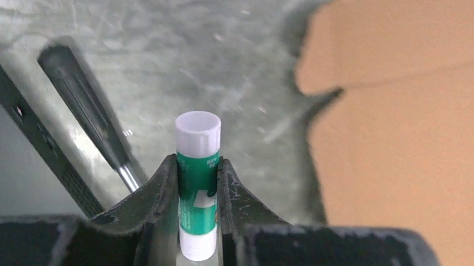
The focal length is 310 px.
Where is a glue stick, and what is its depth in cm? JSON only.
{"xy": [196, 123], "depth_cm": 12.8}
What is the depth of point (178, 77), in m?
0.194
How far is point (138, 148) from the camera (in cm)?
20.6
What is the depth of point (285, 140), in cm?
23.2
